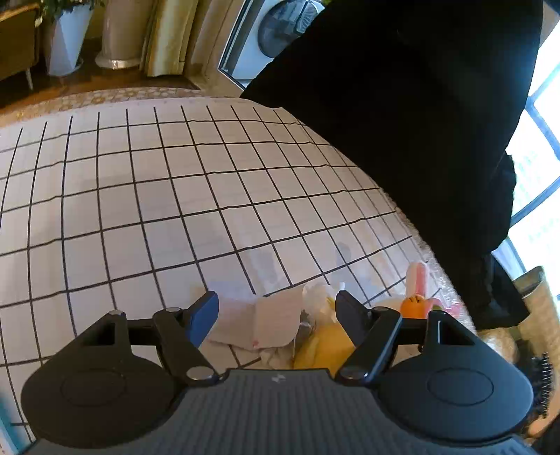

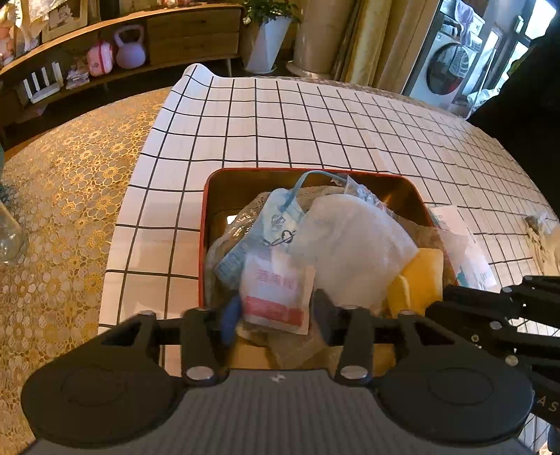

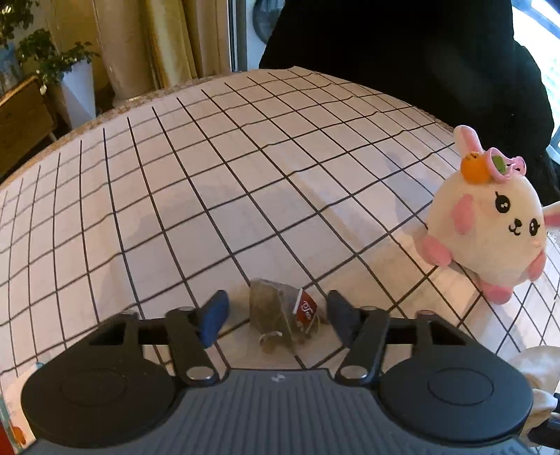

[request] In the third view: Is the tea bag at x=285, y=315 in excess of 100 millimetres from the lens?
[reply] Yes
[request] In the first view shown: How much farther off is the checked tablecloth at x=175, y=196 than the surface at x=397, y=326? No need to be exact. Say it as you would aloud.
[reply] One hundred fifty-nine millimetres
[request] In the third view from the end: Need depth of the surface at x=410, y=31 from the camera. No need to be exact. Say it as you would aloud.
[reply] Three hundred three millimetres
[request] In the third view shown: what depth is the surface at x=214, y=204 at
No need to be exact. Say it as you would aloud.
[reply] Two hundred fourteen millimetres
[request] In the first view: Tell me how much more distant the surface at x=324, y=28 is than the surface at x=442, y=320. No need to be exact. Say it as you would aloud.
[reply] Two hundred ninety-five millimetres
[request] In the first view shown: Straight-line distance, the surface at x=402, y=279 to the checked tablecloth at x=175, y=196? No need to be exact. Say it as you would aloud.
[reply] Two hundred ninety-one millimetres
